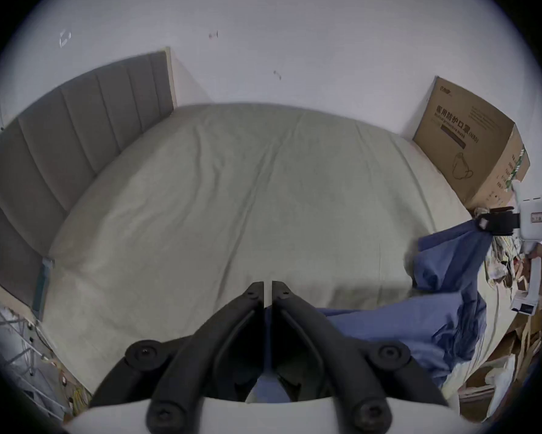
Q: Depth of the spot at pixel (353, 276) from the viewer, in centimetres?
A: About 25.7 centimetres.
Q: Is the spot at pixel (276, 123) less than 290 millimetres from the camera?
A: No.
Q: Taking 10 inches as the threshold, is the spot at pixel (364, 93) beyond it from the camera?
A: Yes.
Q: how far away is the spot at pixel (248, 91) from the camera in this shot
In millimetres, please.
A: About 749 millimetres.
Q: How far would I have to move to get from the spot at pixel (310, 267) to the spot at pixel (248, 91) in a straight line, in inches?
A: About 35.4 inches.
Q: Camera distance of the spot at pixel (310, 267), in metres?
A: About 0.264 metres.
